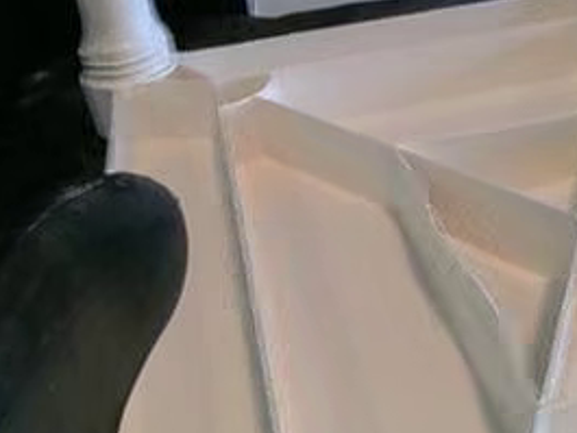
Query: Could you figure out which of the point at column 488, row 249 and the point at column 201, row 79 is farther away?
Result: the point at column 201, row 79
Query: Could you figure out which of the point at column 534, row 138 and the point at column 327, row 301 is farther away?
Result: the point at column 534, row 138
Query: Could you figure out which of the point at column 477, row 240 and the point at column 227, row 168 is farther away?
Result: the point at column 227, row 168
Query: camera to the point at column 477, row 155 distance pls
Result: 0.365 m
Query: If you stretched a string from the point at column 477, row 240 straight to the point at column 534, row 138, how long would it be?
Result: 0.073 m
